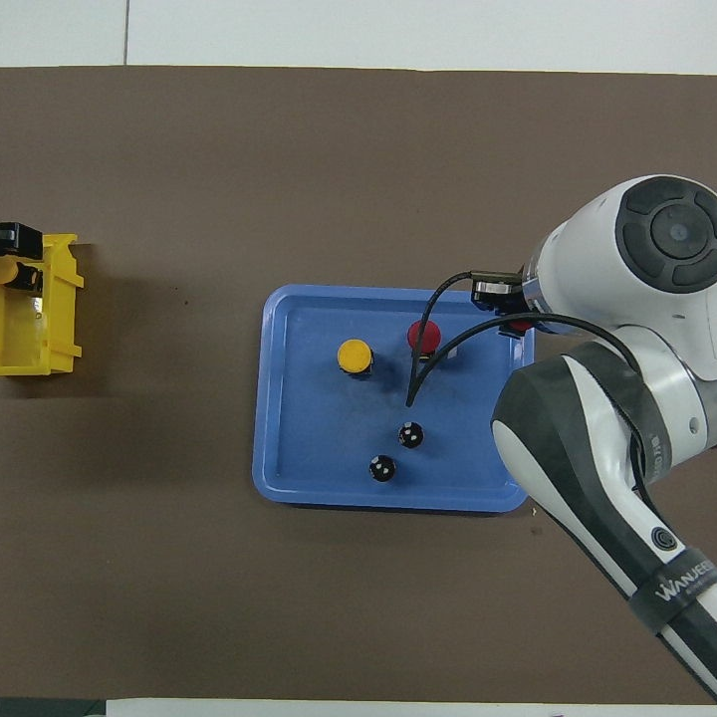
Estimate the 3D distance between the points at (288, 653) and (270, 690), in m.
0.048
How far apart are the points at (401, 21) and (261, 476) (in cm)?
62.4
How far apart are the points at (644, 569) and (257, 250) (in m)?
0.653
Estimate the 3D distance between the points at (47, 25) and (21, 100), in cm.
11.3
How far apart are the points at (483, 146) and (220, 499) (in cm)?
55.9
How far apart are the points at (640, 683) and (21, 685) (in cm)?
73.7
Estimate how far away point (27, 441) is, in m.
0.844
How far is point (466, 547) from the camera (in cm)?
83.1
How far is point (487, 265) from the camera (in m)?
0.874
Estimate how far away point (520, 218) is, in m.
0.880
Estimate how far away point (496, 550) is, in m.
0.834
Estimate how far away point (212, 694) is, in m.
0.813
